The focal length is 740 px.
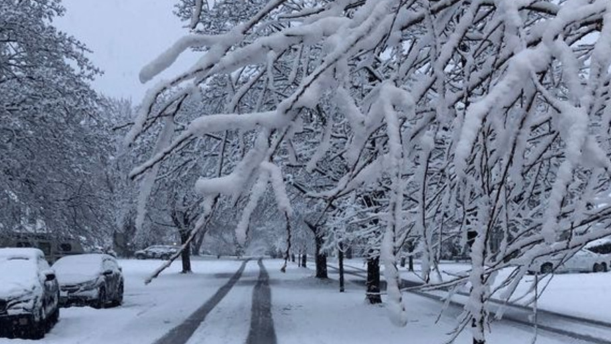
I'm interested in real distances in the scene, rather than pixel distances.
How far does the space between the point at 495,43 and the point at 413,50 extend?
419 millimetres

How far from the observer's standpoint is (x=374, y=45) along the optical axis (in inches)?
127

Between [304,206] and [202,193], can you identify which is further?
[304,206]

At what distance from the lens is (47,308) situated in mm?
14710

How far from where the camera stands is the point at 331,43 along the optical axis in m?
3.15

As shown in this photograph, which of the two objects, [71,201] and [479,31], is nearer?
[479,31]

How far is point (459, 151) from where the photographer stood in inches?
93.5

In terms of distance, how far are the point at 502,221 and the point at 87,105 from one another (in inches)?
868

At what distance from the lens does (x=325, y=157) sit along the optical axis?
47.8 ft

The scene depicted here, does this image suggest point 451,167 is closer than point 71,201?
Yes

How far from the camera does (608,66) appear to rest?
2.50 meters

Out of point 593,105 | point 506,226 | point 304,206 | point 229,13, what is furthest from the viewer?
point 304,206

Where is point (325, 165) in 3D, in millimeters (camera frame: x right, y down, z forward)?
(482, -142, 17585)

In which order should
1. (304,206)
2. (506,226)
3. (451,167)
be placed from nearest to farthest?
(506,226), (451,167), (304,206)

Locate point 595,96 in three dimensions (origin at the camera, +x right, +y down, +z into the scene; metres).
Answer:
(1.00, -0.26, 2.58)

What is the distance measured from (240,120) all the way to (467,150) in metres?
0.94

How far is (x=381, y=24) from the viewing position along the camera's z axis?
3.19 metres

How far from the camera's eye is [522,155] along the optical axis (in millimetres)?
3218

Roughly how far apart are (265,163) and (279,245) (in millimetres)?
60574

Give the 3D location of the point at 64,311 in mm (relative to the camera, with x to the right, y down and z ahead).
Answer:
(-6260, 3623, 19077)

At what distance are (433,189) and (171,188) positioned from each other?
1594 cm

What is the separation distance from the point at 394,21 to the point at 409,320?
1406 cm

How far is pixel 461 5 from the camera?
457 centimetres
